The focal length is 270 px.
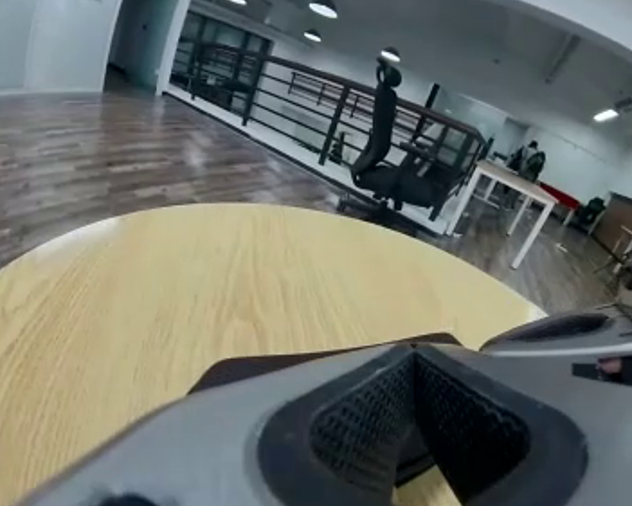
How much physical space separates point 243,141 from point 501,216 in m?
3.868

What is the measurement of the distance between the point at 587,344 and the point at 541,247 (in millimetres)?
3902

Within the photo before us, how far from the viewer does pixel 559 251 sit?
2888 mm

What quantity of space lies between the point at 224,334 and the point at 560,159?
6.178 metres

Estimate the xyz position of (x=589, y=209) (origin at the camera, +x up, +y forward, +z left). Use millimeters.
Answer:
(740, 3758, -5628)

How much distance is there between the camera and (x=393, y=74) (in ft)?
4.966

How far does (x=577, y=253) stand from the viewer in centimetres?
306.4

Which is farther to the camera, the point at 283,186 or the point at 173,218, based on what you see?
the point at 283,186

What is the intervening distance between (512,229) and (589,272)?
134.3cm

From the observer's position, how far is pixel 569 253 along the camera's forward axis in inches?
116.38

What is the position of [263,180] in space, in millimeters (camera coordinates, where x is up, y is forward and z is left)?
(577, 2272, 443)

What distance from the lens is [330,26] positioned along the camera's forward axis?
185.46 inches

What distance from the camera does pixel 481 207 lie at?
3.695m

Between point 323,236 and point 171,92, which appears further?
point 171,92

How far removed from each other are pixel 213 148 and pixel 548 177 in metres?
5.750

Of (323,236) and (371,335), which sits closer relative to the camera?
(371,335)

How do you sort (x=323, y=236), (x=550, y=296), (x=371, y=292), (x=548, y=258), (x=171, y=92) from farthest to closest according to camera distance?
1. (x=171, y=92)
2. (x=548, y=258)
3. (x=550, y=296)
4. (x=323, y=236)
5. (x=371, y=292)

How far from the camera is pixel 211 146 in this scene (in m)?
2.624

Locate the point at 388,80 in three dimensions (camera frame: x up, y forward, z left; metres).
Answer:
(1.107, 1.490, -0.400)

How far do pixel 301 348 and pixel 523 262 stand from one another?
296.9 cm

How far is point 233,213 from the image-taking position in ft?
1.059

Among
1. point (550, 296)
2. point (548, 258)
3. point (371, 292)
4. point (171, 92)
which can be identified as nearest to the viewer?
point (371, 292)

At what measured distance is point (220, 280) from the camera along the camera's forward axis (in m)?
0.238
